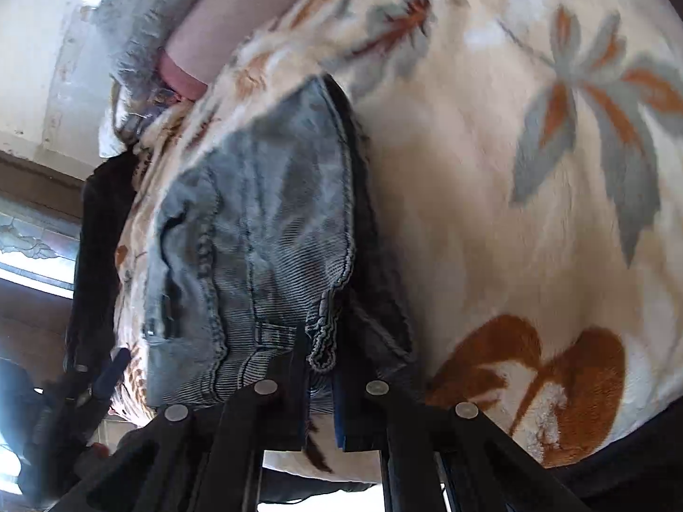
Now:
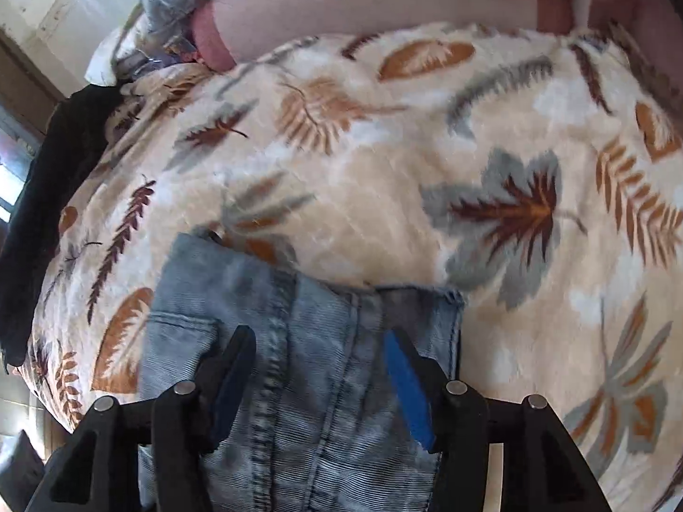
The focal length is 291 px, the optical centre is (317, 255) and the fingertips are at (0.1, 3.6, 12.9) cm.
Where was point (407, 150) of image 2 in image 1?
[305, 50]
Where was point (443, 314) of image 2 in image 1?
[310, 89]
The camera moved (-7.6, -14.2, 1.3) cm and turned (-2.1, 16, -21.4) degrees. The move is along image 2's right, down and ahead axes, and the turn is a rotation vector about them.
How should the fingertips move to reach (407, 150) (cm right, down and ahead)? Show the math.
Match in image 1: (305, 50)
Lens distortion: too large to triangulate
Estimated depth ≈ 22.7 cm
Right of the camera ≈ 7.6 cm
Down from the camera ≈ -8.9 cm
Offset = (right, down, depth) − fingertips = (7.6, -8.9, 22.7) − (0.1, 3.6, 12.9) = (7.5, -12.5, 9.8) cm
Between the fingers? no
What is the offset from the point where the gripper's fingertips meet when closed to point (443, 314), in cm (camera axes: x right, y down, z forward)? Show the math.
Match in image 1: (310, 89)
Lens distortion: too large to triangulate
Estimated depth ≈ 14.7 cm
Right of the camera ≈ 6.9 cm
Down from the camera ≈ 3.2 cm
Offset = (right, down, depth) − fingertips = (6.9, 3.2, 14.7) − (0.1, 3.6, 12.9) = (6.8, -0.4, 1.8) cm
Between the fingers? no
